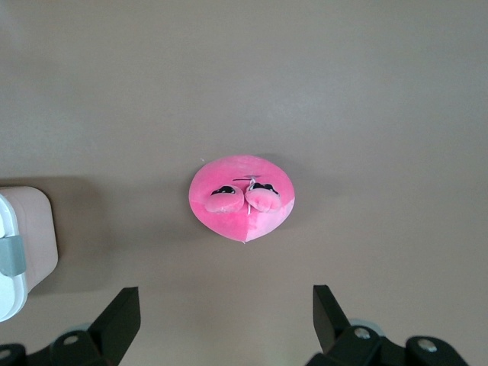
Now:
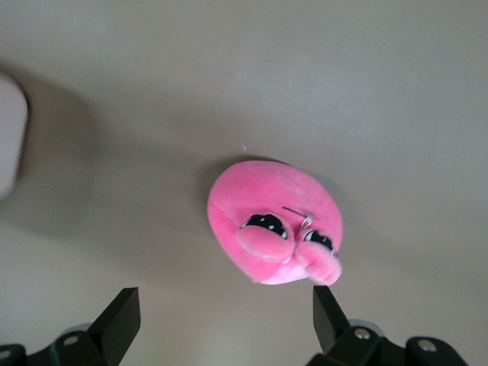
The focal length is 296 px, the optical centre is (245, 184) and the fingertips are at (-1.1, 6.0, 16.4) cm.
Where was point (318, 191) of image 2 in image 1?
[257, 161]
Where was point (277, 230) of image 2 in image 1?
[227, 191]
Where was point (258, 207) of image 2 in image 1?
[216, 187]
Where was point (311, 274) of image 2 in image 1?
[261, 208]
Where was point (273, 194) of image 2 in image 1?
[224, 175]
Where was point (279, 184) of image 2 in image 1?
[226, 168]
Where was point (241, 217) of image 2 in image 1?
[206, 197]
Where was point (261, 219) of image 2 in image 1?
[217, 190]
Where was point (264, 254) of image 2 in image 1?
[221, 206]
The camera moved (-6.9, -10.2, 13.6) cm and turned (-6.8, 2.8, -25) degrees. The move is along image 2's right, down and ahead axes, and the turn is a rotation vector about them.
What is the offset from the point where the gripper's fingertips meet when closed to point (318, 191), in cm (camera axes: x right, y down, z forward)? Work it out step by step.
In image 1: (257, 161)
Lens distortion: small
With the camera's turn undone = (257, 161) rotated by (6.8, -2.8, 25) degrees = (259, 131)
Disparity in y = 131 - 191 = -60 px
Pixels from centre = 131 - 184 = -53 px
Depth = (focal length · move down - pixels from centre · move ahead) / disparity = (296 · (-10.2) - (-53) · 13.6) / (-60) = (-3019.2 - (-720.8)) / (-60) = -2298.4 / (-60) = 38.3 cm
Right of the camera = (x - centre x) · depth / focal length = (318 - 245) · 38.3 / 296 = 9.4 cm
Down from the camera = (y - centre y) · depth / focal length = (191 - 184) · 38.3 / 296 = 0.9 cm
Offset = (right, down, depth) - fingertips = (9.4, 0.9, 38.3) - (-1.1, 6.0, 16.4) = (10.5, -5.1, 21.9) cm
Between the fingers? no
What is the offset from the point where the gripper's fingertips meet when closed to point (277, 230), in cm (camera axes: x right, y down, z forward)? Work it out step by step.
In image 1: (227, 191)
Lens distortion: small
With the camera's turn undone = (227, 191) rotated by (6.8, -2.8, 25) degrees = (219, 145)
Disparity in y = 145 - 230 = -85 px
Pixels from centre = 145 - 184 = -39 px
Depth = (focal length · move down - pixels from centre · move ahead) / disparity = (296 · (-10.2) - (-39) · 13.6) / (-85) = (-3019.2 - (-530.4)) / (-85) = -2488.8 / (-85) = 29.3 cm
Right of the camera = (x - centre x) · depth / focal length = (277 - 245) · 29.3 / 296 = 3.2 cm
Down from the camera = (y - centre y) · depth / focal length = (230 - 184) · 29.3 / 296 = 4.6 cm
Offset = (right, down, depth) - fingertips = (3.2, 4.6, 29.3) - (-1.1, 6.0, 16.4) = (4.3, -1.4, 12.9) cm
Between the fingers? no
